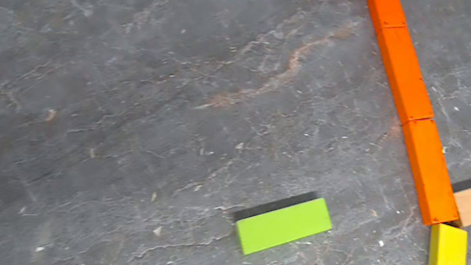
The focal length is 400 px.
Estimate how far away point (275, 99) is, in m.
0.347
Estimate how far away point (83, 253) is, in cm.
27.5
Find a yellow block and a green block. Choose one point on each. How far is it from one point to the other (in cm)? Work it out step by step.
Yellow block: pixel (450, 239), depth ≈ 34.9 cm
Green block: pixel (287, 224), depth ≈ 31.0 cm
Offset across the image ≈ 14.4 cm
Depth offset = 34.9 - 31.0 = 3.9 cm
Total distance = √(offset across the image² + depth offset²) = √(14.4² + 3.9²) = 14.9 cm
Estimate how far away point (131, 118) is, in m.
0.307
